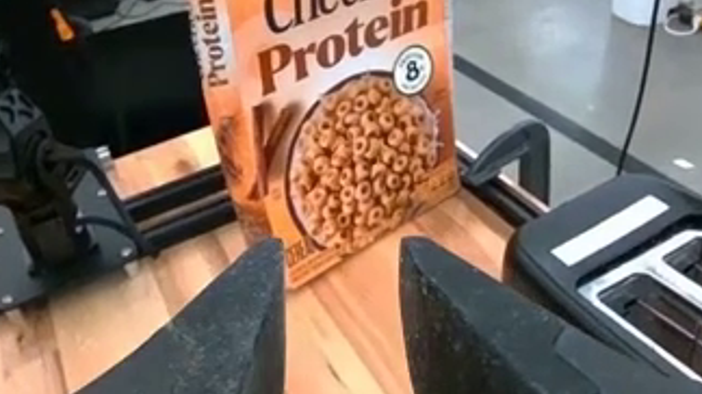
(1) How far is point (x=677, y=31) from me, looking through this camera (meters)? Return JSON.
Solution: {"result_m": 2.61}
(2) How far is point (x=620, y=124) from me, looking through this camera (meters)? Return JSON.
Solution: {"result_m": 2.18}
(3) How far is point (x=178, y=369) from me, looking through this camera (meters)? Return JSON.
Solution: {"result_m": 0.07}
(4) How far is point (x=568, y=135) from me, looking through this camera (meters)? Return JSON.
Solution: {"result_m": 2.17}
(5) How far is point (x=432, y=202) from me, looking through this camera (meters)? Return JSON.
Solution: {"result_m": 0.65}
(6) How far is point (x=594, y=35) from me, looking through this camera (meters)? Return JSON.
Solution: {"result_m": 2.65}
(7) Camera distance of point (x=120, y=94) (meters)? Return JSON.
Solution: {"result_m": 1.52}
